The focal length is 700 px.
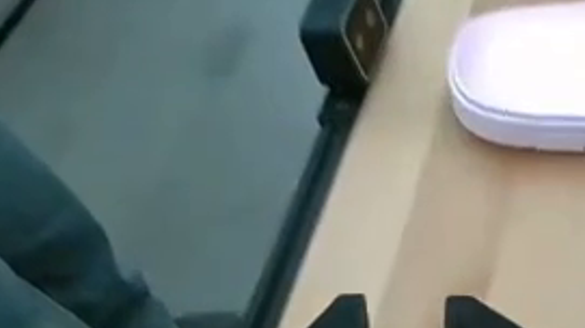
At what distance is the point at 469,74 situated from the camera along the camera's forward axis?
1.118ft

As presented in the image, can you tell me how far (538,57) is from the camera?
332 mm

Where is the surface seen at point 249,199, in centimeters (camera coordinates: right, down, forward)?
(-8.4, 7.4, 141.8)

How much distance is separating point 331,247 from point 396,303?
0.154ft

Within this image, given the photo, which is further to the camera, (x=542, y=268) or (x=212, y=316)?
(x=212, y=316)

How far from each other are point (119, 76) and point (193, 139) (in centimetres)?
33.6

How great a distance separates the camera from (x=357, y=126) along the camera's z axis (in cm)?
38.4

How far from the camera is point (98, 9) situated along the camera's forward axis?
1.986 m

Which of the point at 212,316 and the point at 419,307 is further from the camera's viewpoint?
the point at 212,316

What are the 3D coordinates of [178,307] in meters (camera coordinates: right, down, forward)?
(-0.214, 0.273, 1.319)

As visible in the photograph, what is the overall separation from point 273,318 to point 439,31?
0.633ft

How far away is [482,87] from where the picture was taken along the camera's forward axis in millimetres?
334

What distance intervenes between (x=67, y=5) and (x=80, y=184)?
0.694 metres

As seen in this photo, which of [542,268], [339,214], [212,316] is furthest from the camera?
[212,316]

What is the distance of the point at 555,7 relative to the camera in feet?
1.147

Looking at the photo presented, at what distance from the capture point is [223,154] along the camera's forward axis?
1.513m

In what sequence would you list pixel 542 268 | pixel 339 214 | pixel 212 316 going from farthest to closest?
pixel 212 316 > pixel 339 214 > pixel 542 268

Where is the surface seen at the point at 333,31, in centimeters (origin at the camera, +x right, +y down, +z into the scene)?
(2.2, -6.8, 36.5)

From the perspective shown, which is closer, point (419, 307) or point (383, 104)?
point (419, 307)

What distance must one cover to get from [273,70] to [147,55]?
36.8 cm

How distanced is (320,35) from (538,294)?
0.171 meters

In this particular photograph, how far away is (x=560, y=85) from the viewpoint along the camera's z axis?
32.0 cm

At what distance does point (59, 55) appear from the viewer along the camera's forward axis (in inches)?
75.36
